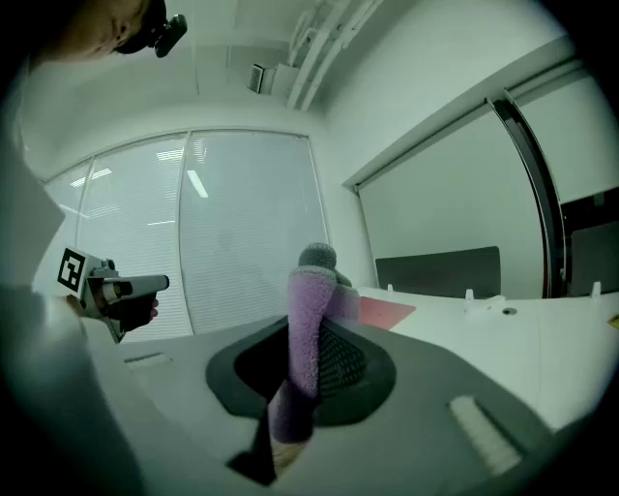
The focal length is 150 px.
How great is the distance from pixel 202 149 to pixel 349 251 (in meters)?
1.646

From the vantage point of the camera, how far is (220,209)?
3.360 feet

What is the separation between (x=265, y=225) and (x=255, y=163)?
58.4 centimetres

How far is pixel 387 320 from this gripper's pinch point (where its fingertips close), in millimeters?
728

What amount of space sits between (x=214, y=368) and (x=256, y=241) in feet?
3.646

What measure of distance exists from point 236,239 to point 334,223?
84.9 cm

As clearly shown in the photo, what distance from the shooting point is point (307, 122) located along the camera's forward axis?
1.432 meters

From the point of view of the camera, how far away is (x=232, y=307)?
3.148 feet

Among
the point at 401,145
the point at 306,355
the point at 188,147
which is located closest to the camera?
the point at 306,355

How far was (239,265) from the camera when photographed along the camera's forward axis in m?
1.024

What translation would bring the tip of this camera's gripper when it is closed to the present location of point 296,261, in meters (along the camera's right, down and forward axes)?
(-0.072, 0.089, 1.076)

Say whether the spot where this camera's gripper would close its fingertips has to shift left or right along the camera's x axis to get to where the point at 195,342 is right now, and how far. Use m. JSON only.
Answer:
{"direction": "left", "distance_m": 0.045}

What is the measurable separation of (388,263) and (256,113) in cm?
193.9

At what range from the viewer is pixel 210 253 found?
3.152ft

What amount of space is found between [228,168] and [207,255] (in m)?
0.742

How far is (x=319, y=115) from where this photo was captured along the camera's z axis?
1530 millimetres

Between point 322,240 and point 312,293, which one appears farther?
point 322,240

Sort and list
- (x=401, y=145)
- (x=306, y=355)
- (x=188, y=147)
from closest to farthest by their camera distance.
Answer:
(x=306, y=355)
(x=401, y=145)
(x=188, y=147)

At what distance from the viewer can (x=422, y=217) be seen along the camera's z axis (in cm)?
87.8

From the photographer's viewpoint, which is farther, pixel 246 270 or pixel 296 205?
pixel 296 205

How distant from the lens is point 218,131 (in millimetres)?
1066

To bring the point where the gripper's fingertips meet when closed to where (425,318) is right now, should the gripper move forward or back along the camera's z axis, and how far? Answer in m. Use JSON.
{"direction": "forward", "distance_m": 0.404}

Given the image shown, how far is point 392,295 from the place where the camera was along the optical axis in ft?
2.900

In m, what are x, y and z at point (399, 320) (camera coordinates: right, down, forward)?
(0.447, 0.365, 0.581)

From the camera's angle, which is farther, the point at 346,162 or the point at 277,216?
the point at 346,162

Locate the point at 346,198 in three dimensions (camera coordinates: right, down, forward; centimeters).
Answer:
(41.5, -46.6, 143.1)

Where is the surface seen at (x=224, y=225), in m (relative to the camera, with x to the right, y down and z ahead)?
(-0.617, -0.140, 1.024)
